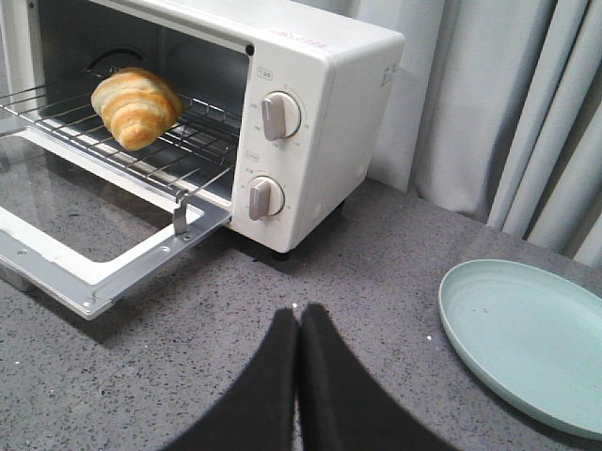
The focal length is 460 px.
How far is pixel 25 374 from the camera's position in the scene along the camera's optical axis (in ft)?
0.98

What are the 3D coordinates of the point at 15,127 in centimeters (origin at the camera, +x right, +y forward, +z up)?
(-30.5, 49.0, 9.3)

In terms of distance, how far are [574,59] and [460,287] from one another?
0.928 ft

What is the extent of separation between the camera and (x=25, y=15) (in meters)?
0.46

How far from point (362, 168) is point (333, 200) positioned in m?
0.08

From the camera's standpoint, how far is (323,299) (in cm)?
41.9

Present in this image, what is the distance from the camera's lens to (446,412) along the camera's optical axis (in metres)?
0.34

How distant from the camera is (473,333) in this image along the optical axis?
0.41 meters

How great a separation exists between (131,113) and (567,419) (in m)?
0.42

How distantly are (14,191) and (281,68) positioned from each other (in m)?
0.31

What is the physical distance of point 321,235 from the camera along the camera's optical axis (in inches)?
19.94

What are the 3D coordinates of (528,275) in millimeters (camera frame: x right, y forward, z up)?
(232, 482, -62)

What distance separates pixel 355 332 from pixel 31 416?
237 mm

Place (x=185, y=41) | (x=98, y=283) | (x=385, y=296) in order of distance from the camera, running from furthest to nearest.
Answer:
(x=185, y=41)
(x=385, y=296)
(x=98, y=283)

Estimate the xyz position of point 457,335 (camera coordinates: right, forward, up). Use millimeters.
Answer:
(133, 404, -105)

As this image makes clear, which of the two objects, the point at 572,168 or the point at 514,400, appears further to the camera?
the point at 572,168

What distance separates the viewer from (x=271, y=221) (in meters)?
0.41

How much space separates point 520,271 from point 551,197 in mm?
146

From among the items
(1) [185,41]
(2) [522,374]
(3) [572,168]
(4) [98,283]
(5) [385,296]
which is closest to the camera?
(4) [98,283]

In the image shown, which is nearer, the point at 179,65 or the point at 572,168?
the point at 572,168

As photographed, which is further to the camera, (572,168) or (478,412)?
(572,168)

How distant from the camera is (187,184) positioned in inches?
17.76

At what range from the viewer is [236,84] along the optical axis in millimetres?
602
